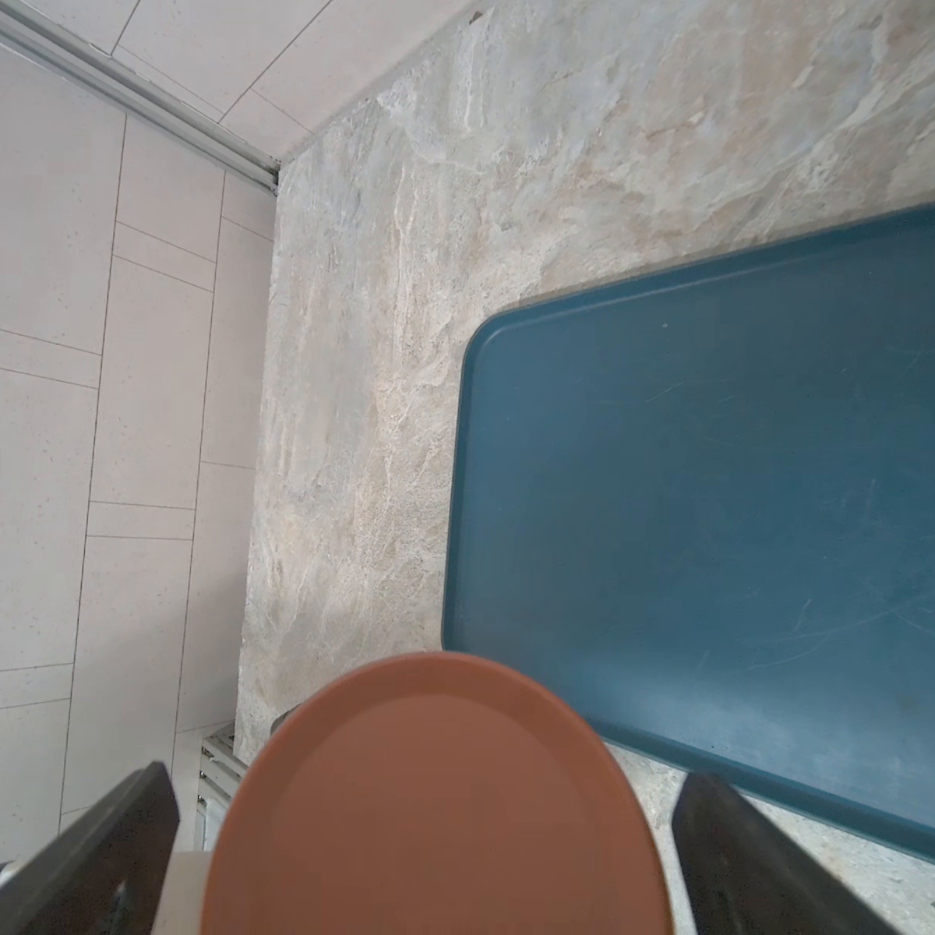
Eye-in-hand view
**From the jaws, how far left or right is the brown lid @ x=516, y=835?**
right 0.015 m

